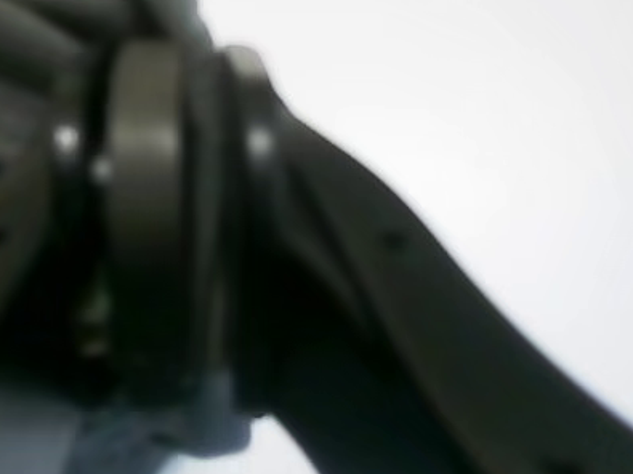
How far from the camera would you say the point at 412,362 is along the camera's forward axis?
71mm

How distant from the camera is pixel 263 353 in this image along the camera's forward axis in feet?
0.335

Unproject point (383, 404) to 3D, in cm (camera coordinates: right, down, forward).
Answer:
(0.5, 1.4, 7.6)

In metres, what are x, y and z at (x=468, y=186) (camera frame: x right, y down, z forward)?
(0.055, -0.020, 0.340)

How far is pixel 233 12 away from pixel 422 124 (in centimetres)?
9.1

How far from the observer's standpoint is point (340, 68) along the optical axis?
293mm

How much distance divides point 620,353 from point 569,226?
2.52 inches

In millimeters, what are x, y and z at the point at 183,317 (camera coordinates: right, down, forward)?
(-15, 9, 94)

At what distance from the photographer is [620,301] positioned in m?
0.412

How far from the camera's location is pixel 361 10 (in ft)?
0.989

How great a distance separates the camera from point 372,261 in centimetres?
8.3

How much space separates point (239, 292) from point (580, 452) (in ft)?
0.148

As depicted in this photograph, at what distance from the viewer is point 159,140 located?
9.2 cm

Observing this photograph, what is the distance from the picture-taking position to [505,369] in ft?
0.234

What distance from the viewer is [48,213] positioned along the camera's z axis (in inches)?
3.45
